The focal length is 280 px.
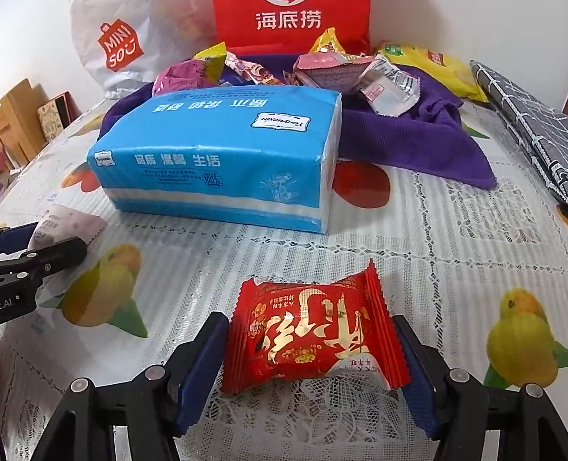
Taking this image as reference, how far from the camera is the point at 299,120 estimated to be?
130 millimetres

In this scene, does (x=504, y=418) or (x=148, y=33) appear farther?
(x=148, y=33)

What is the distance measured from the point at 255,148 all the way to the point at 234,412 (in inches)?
4.38

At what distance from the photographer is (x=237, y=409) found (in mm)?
92

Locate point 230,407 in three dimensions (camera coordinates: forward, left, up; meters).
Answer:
(0.093, 0.023, -0.069)

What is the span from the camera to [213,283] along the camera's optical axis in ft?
0.45

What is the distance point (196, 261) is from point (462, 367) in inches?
5.74

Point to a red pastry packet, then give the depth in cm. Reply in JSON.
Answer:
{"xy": [314, 331], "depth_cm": 8.9}

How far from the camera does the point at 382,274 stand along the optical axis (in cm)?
13.5

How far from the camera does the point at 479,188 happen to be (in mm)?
177

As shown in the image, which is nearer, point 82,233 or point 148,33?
point 82,233

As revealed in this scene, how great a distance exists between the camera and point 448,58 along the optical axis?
0.33 meters

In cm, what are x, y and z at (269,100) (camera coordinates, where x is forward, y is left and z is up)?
(14.6, 0.9, 7.4)

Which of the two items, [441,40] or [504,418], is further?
[441,40]

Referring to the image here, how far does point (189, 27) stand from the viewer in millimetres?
341

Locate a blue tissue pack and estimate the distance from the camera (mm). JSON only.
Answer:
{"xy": [217, 157], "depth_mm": 127}

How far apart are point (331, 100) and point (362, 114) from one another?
0.135 ft

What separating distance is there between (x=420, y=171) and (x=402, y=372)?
0.16 m

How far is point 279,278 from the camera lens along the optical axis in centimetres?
13.8
